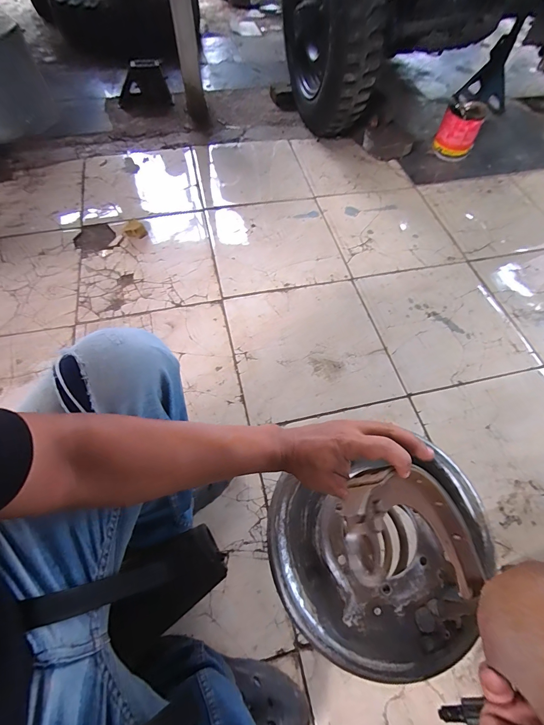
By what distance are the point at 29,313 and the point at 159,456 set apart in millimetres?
828

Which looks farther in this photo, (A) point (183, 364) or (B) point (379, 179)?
(B) point (379, 179)

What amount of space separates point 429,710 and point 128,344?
0.747m

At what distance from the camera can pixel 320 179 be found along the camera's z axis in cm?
127.3

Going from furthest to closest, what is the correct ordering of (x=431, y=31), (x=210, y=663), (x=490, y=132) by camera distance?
(x=490, y=132), (x=431, y=31), (x=210, y=663)

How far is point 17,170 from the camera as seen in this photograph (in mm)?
1173

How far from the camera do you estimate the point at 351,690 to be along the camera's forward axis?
0.558 metres

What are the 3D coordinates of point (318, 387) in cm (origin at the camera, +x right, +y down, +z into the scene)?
(11.5, 6.3, 83.4)

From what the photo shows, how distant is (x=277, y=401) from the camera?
0.814 metres

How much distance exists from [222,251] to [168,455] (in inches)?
34.18

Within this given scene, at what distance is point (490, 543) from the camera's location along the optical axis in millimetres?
403

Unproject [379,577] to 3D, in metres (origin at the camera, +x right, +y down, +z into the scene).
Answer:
(0.084, 0.167, 0.261)

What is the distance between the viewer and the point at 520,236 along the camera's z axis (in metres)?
1.161

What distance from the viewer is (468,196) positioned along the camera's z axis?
123.7cm

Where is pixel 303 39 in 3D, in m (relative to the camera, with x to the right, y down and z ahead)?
(0.113, -1.156, 1.195)

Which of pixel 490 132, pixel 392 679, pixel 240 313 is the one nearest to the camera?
pixel 392 679

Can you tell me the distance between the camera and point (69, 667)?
301 mm

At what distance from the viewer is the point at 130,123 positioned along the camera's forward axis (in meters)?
1.337

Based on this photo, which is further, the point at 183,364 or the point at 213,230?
the point at 213,230

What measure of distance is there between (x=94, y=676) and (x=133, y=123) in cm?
166.8

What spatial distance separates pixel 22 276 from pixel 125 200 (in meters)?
0.410

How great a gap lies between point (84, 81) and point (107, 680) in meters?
1.941

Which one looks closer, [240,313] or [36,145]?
[240,313]
